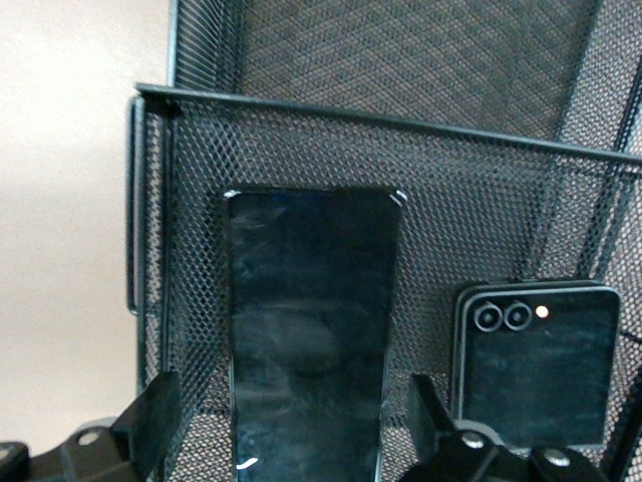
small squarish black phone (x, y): (538, 367)
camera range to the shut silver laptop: shut silver laptop not visible
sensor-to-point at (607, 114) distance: 252mm
